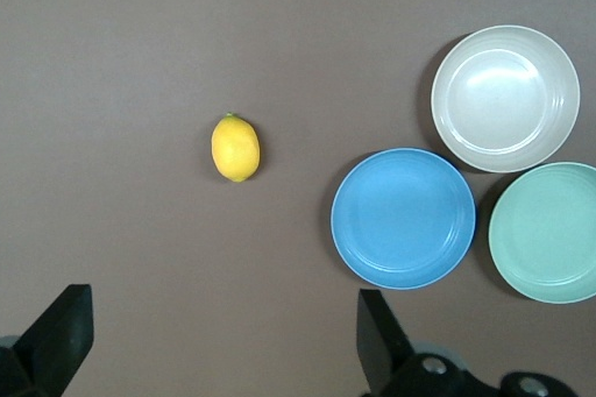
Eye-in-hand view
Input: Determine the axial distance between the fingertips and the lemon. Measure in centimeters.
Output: 42.1 cm forward.
